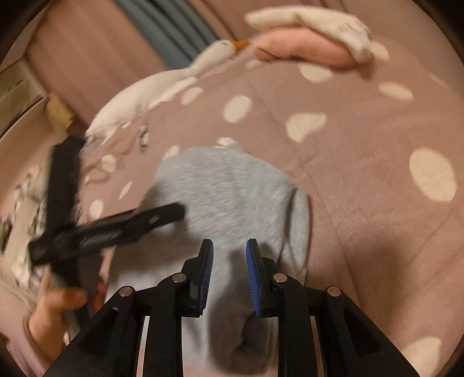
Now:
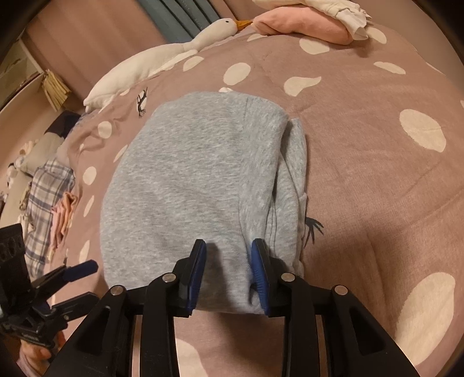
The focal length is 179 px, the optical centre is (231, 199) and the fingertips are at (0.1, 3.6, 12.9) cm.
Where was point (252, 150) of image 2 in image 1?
[257, 223]
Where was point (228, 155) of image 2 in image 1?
[233, 225]
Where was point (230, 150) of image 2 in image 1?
[235, 220]
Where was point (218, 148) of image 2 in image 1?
[223, 217]
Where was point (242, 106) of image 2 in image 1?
[245, 169]
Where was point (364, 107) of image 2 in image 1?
[374, 154]
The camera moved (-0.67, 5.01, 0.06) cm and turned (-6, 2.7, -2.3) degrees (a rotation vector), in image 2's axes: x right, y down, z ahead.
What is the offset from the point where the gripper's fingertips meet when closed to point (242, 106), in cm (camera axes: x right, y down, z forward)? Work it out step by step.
In image 1: (245, 169)
Lens distortion: too large to triangulate
Depth ~ 15.1 cm
Right of the camera ~ 1.0 cm
Down from the camera ~ -8.7 cm
Offset = (right, down, depth) - fingertips = (1.0, -8.7, 15.1) - (0.1, 3.6, 12.9) = (0.9, -12.3, 2.2) cm
Between the fingers? no
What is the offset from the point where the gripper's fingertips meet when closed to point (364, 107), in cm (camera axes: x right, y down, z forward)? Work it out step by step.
In image 1: (374, 154)
Lens distortion: too large to triangulate
Depth ~ 14.5 cm
Right of the camera ~ 15.6 cm
Down from the camera ~ -10.7 cm
Offset = (right, down, depth) - fingertips = (15.6, -10.7, 14.5) - (0.1, 3.6, 12.9) = (15.5, -14.3, 1.6) cm
Between the fingers? no
